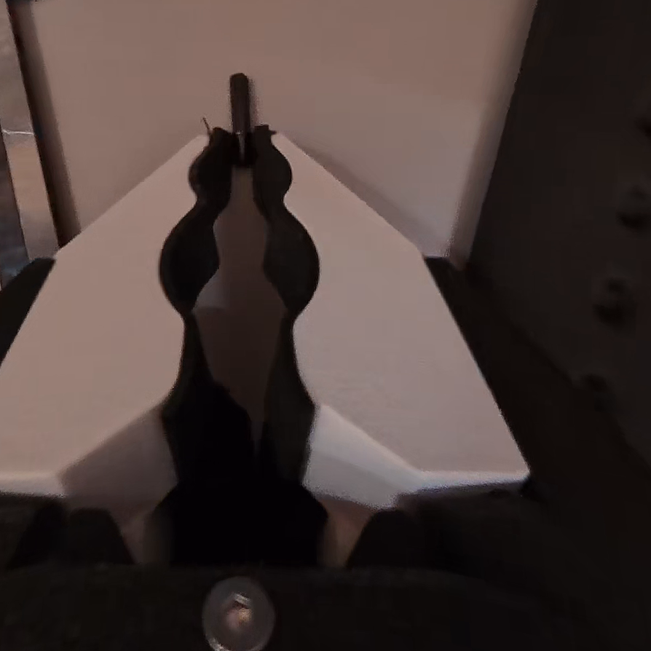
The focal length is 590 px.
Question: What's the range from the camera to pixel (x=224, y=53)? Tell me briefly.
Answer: Around 142 mm.

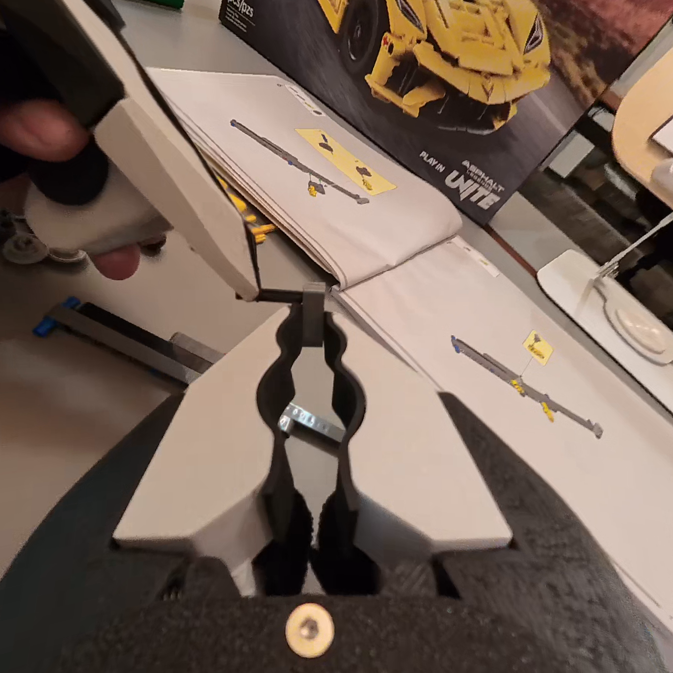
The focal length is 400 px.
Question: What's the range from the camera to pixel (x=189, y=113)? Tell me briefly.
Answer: Around 320 mm.

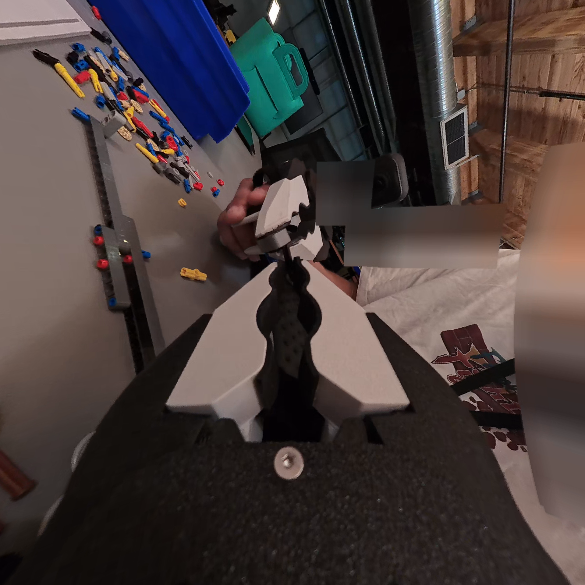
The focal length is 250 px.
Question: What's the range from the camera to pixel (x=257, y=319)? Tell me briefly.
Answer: Around 92 mm.

